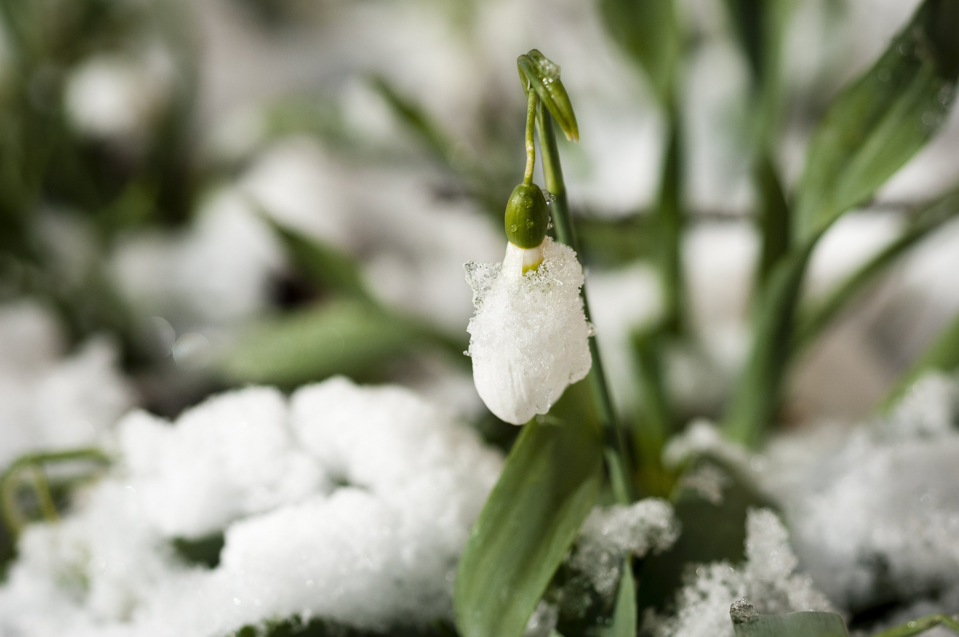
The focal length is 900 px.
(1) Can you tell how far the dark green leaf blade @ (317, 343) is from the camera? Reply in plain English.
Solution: Depth: 15.7 cm.
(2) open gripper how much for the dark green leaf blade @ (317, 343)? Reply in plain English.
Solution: My estimate is 1.2 cm.
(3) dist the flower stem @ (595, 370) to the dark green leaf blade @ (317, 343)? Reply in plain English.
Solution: Around 8.1 cm.
